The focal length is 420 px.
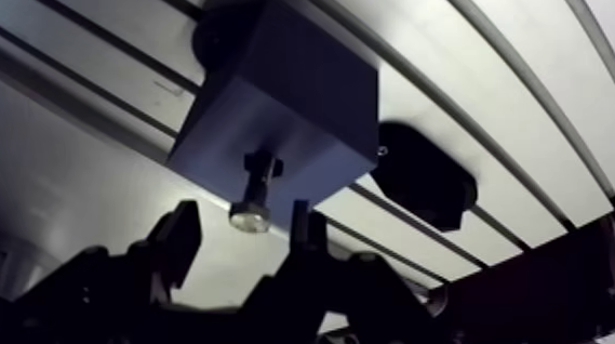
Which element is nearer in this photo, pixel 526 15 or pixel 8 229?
pixel 526 15

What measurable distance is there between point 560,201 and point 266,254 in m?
0.270

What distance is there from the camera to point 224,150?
0.186 meters

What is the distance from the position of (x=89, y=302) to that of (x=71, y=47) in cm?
19.9

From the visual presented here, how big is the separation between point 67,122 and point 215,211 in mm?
143

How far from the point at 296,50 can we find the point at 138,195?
0.221 meters

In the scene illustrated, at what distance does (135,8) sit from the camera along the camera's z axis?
0.210 m

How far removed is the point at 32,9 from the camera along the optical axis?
0.692ft

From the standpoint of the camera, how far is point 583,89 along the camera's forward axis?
20.8cm

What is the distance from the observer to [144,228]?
15.07 inches

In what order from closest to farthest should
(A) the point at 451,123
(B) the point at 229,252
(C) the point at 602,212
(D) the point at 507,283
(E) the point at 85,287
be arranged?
(E) the point at 85,287 → (A) the point at 451,123 → (C) the point at 602,212 → (B) the point at 229,252 → (D) the point at 507,283

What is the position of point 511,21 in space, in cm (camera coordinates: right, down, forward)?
(10.6, -7.9, 18.7)

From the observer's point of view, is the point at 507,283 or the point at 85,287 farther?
the point at 507,283

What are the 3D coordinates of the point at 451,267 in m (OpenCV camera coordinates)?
(0.144, 0.096, 0.391)

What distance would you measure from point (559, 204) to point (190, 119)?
0.287m

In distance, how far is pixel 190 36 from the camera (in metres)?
0.223

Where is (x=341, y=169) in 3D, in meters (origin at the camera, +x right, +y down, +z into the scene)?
(0.015, -0.001, 0.187)

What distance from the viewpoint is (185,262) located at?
0.495ft

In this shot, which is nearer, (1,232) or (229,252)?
(229,252)

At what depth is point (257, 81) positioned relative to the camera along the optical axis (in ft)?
0.521

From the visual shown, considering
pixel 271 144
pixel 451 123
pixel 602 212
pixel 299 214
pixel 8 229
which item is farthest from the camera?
pixel 8 229

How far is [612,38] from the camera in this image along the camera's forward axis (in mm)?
178

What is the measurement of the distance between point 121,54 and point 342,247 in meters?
0.253
